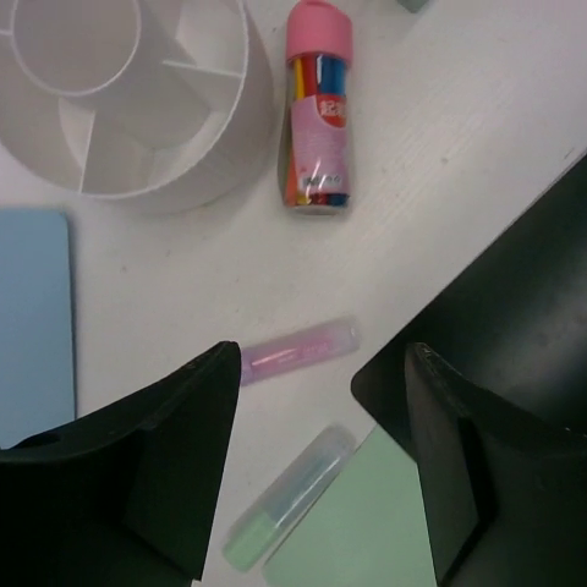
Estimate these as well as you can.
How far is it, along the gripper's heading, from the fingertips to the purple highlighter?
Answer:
4.1in
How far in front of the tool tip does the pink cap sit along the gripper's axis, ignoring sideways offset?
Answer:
8.8in
